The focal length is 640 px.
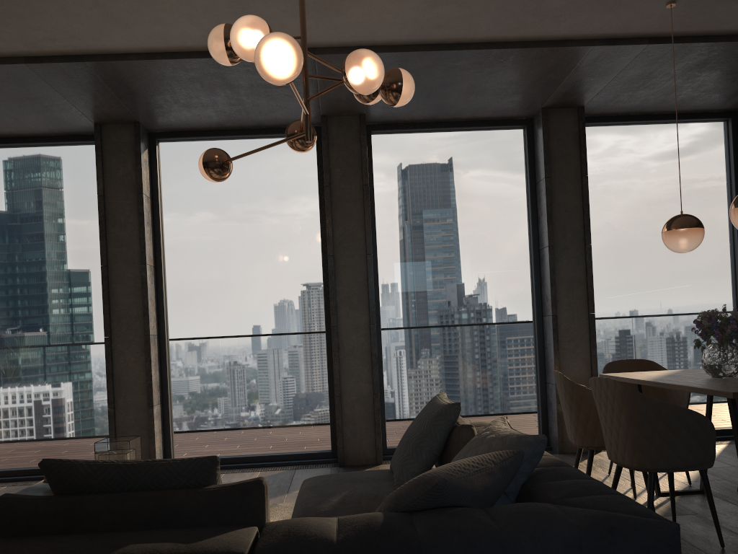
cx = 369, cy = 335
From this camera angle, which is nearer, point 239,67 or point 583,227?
point 239,67

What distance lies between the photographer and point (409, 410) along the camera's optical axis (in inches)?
227

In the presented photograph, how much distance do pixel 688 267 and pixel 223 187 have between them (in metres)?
4.31

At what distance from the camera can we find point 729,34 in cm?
439

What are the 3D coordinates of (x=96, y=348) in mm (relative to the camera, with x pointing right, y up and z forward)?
(-2415, -112, 5649)

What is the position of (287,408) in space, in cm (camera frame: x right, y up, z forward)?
(-73, -66, 572)

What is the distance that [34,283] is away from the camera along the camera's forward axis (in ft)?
18.5

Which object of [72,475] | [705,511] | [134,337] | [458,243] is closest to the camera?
[72,475]

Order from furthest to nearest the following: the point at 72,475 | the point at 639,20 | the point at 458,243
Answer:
1. the point at 458,243
2. the point at 639,20
3. the point at 72,475

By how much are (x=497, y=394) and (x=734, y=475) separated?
197 centimetres

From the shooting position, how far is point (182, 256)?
5685mm

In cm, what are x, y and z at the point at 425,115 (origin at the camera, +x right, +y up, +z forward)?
(49, 193, 557)

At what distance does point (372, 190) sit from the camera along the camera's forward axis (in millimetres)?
5716

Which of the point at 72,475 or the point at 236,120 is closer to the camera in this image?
the point at 72,475

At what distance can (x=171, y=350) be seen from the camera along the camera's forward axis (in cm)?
568

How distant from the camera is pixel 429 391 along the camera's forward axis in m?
5.77

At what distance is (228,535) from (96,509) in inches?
15.7

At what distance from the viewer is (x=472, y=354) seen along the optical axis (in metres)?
5.79

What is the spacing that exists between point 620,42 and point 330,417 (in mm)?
3682

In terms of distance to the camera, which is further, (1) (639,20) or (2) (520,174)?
(2) (520,174)

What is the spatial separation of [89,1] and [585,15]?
2981 millimetres

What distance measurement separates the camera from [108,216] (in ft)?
17.7

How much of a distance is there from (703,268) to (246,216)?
4218 mm
